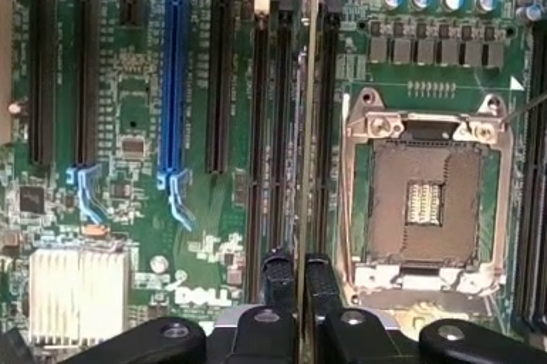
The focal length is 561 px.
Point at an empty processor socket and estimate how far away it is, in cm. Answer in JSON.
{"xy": [428, 199], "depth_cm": 25.5}
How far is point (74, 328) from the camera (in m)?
0.259
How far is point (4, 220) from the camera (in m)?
0.265
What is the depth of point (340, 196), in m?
0.256
